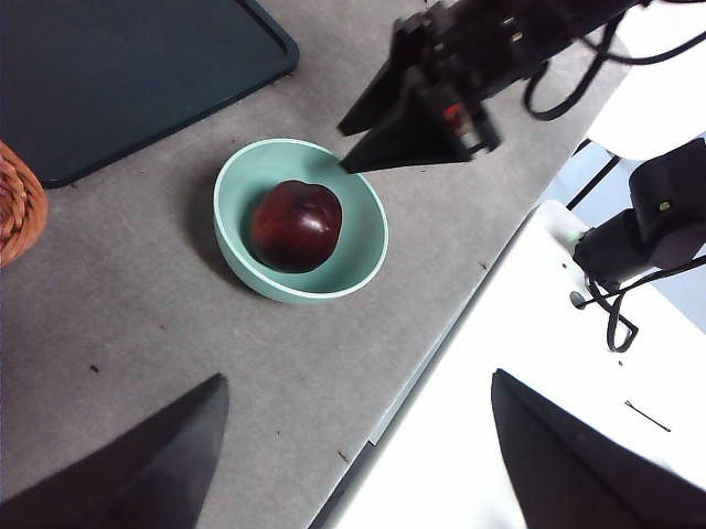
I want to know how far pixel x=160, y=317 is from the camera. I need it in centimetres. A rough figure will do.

32 centimetres.

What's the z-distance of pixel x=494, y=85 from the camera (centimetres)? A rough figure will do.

31 centimetres.

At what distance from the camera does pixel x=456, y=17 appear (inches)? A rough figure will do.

12 inches.

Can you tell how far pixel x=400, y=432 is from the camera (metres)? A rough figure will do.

0.35 metres.

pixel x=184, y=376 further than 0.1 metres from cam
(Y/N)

Y.

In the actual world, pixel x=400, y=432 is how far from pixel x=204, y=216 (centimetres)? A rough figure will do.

21 centimetres.

